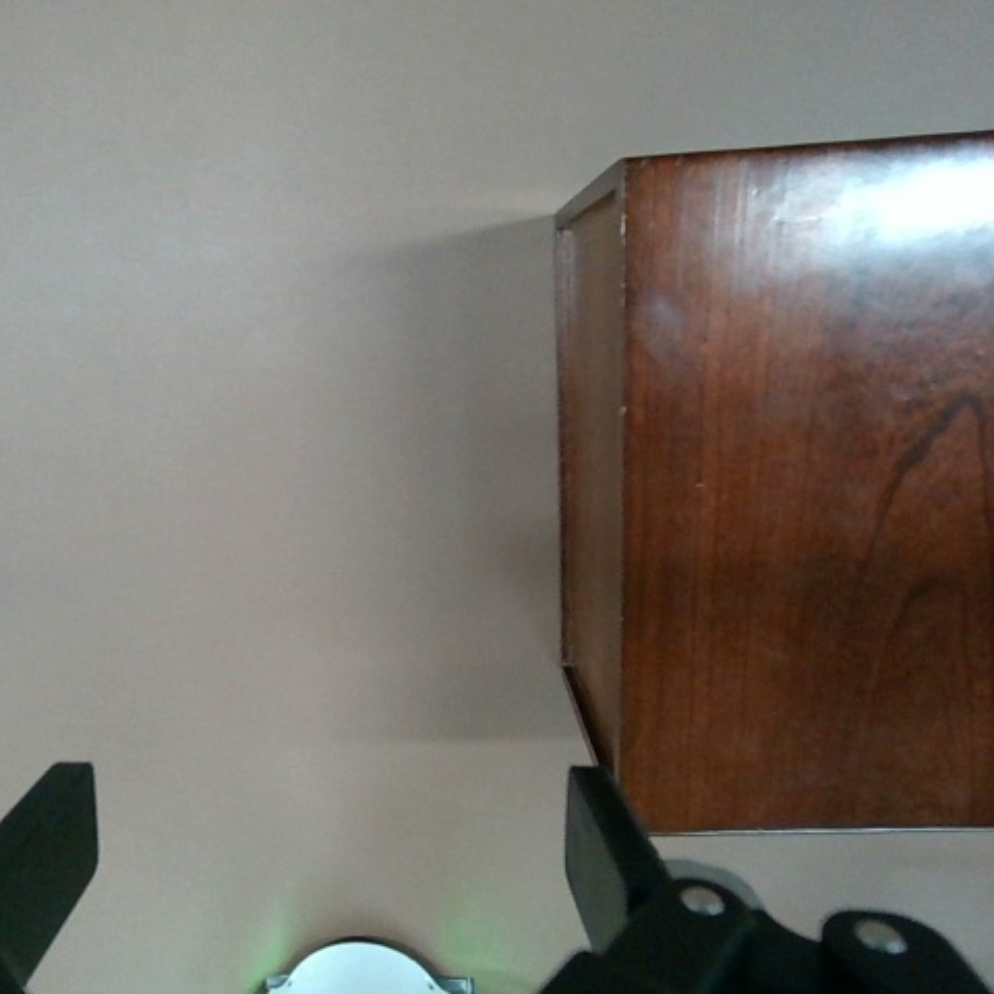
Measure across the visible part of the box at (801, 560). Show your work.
True size ≈ 33.7 cm
Opposite edges: (795, 147), (806, 826)
Size in the image = sqrt((806 - 795)^2 + (826 - 147)^2) = 679 px
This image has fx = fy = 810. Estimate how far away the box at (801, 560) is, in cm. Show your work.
Depth = focal length * true size / size in the image = 810 * 33.7 / 679 = 40.2 cm
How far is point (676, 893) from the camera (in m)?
0.11
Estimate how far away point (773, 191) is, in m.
0.35
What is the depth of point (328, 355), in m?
0.59
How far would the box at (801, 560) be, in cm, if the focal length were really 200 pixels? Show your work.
Depth = focal length * true size / size in the image = 200 * 33.7 / 679 = 9.9 cm
